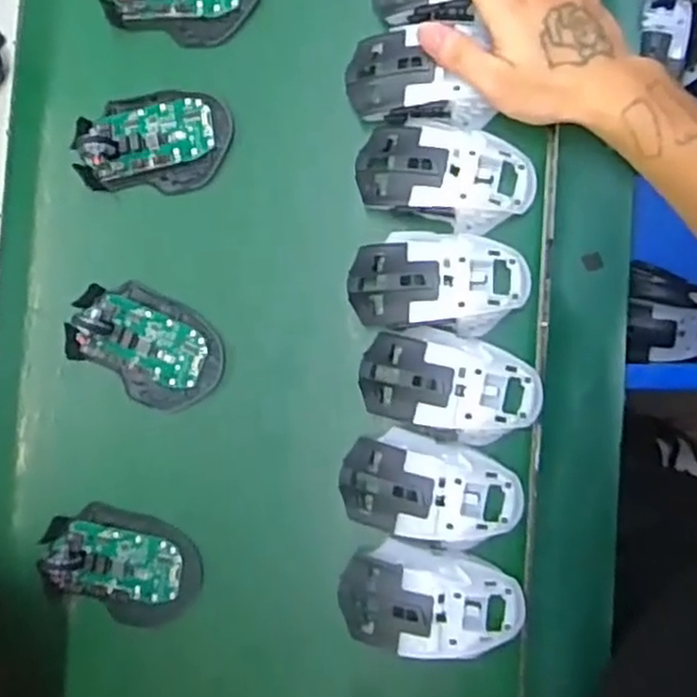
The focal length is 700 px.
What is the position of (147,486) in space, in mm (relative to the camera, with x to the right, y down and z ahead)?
(-142, 98, 496)

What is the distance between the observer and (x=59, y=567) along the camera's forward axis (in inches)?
19.19

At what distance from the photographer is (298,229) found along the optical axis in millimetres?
496

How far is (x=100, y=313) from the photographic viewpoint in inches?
19.62

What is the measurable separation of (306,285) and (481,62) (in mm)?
183

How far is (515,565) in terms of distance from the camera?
1.501 ft

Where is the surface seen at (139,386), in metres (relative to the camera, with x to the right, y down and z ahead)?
(-0.149, 0.027, 0.500)

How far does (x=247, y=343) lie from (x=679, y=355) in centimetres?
38.8

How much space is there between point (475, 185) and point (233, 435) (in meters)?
0.237

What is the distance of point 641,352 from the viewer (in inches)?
24.74

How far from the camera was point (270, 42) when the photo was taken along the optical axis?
50.4cm

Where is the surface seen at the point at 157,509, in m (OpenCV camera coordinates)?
(-0.134, 0.113, 0.494)

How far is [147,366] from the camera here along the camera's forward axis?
1.634ft

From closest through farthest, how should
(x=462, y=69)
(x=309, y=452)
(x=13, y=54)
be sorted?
(x=462, y=69), (x=309, y=452), (x=13, y=54)

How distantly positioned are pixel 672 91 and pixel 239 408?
1.114 ft

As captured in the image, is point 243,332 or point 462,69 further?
point 243,332

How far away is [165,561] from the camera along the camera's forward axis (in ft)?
1.598

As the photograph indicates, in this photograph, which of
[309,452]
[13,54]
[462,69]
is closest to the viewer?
[462,69]

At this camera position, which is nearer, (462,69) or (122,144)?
(462,69)

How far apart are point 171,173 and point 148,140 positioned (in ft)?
0.093

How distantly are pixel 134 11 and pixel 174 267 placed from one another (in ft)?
0.618

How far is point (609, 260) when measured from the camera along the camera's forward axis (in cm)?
45.4

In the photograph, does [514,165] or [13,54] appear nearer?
[514,165]
